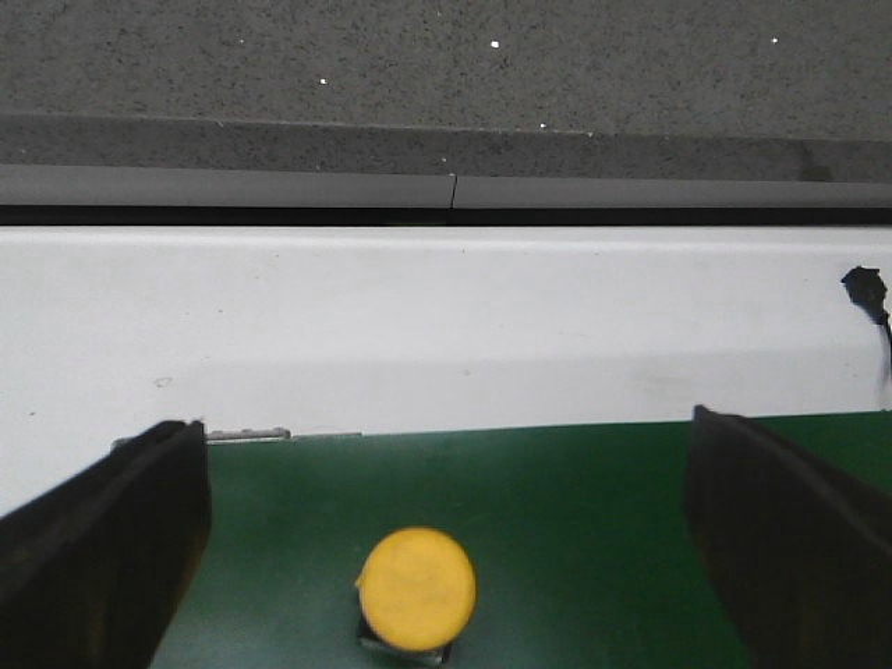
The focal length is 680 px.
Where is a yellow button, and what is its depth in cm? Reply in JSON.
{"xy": [416, 584], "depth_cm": 22.2}
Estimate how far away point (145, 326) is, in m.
0.420
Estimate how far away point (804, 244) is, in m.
0.513
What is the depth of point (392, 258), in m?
0.469
